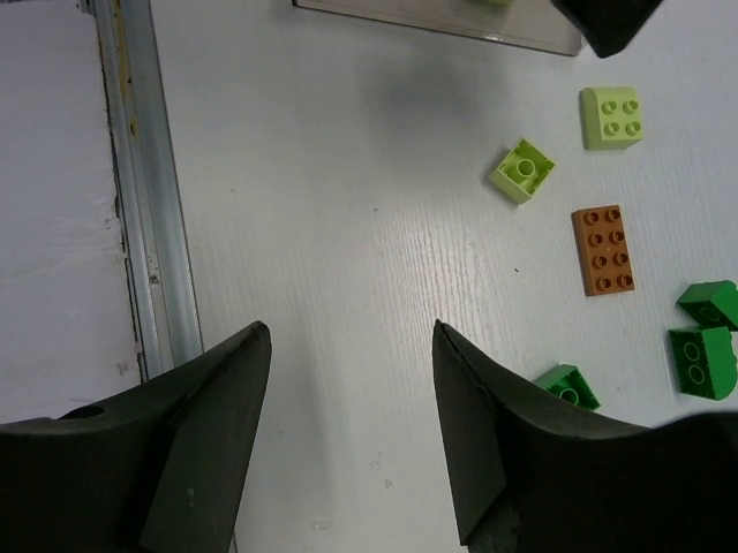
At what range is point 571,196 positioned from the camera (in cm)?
33.5

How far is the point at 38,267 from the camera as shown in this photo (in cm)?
29.9

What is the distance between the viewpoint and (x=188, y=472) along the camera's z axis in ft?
0.28

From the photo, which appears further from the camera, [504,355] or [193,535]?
[504,355]

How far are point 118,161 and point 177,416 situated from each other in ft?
0.96

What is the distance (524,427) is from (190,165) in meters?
0.31

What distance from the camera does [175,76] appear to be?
0.32 metres

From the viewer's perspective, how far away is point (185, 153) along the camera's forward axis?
316 millimetres

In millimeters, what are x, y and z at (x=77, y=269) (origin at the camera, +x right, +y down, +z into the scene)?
(-196, -10, 300)

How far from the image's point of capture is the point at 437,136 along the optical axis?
332mm

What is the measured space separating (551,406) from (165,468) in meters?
0.07

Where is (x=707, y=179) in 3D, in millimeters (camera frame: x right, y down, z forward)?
(261, -80, 344)

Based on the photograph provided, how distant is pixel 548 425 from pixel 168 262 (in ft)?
0.97

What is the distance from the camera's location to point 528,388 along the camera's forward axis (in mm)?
92

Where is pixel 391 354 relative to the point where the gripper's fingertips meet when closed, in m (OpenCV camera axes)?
(0.022, 0.033, 0.166)

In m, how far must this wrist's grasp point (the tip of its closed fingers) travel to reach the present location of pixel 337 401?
0.17

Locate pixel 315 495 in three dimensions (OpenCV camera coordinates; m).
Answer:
(-0.036, 0.143, 0.303)

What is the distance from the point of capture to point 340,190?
323mm

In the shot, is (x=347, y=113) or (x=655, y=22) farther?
(x=655, y=22)

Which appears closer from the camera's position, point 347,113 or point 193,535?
point 193,535

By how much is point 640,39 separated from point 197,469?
426mm

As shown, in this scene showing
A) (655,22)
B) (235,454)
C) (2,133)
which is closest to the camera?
(235,454)

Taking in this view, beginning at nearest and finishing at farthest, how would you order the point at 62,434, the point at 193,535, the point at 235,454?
the point at 62,434
the point at 193,535
the point at 235,454

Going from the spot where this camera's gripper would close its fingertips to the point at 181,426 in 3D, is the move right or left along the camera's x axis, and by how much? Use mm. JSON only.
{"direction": "left", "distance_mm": 28}

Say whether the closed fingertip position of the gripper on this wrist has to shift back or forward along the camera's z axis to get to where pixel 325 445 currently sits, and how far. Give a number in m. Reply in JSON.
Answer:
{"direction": "forward", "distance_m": 0.157}

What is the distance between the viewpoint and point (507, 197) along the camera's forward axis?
0.33 meters

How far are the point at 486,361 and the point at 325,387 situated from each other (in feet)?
0.71
